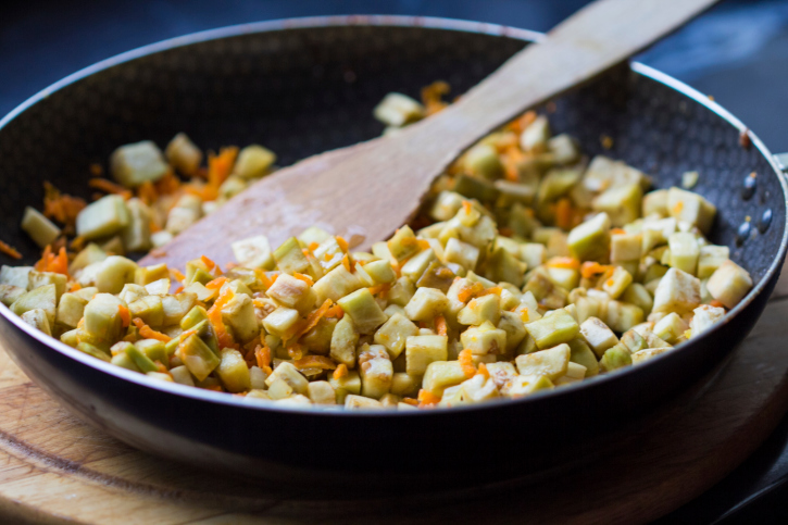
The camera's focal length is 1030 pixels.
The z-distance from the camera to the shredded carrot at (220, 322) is 14 in.
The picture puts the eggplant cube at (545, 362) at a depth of 13 in.
